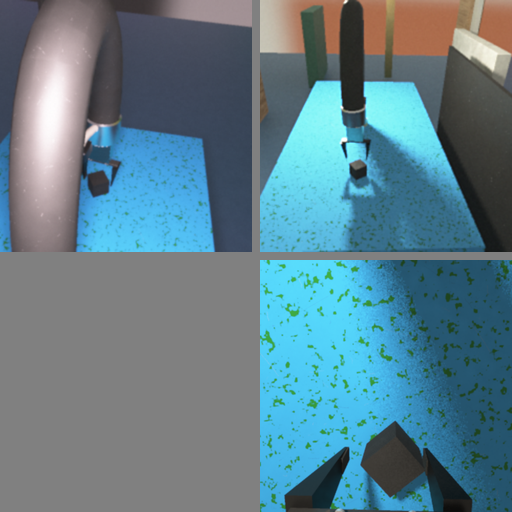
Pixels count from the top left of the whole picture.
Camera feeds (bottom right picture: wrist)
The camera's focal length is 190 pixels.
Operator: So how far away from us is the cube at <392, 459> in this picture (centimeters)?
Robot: 17.1 cm.
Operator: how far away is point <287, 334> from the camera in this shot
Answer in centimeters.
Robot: 19.8 cm.
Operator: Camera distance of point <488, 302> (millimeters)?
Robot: 186 mm.
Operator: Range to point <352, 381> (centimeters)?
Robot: 20.4 cm.
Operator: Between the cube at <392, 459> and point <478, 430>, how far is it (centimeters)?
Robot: 10.5 cm.
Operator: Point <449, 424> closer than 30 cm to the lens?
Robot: Yes.
